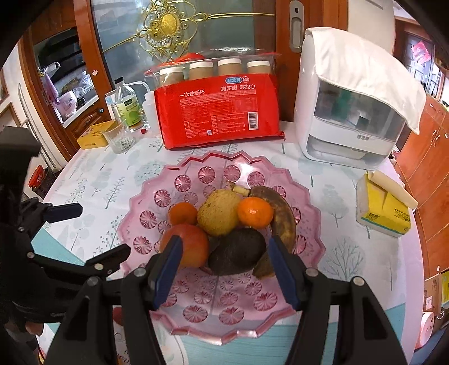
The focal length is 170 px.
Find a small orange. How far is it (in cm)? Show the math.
Pixel: (254, 212)
Opposite edges: (237, 206), (272, 218)
Size in the image = √((272 − 237)² + (218 − 206)²) = 37 px
True size ≈ 4.5 cm
Distance = focal length × true size / size in the image = 170 × 4.5 / 37 = 20.7 cm
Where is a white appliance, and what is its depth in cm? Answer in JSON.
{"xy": [357, 97], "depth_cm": 21.0}
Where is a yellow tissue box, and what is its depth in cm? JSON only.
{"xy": [370, 200], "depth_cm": 22.7}
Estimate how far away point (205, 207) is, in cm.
22.9
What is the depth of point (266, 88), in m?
0.320
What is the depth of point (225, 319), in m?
0.156
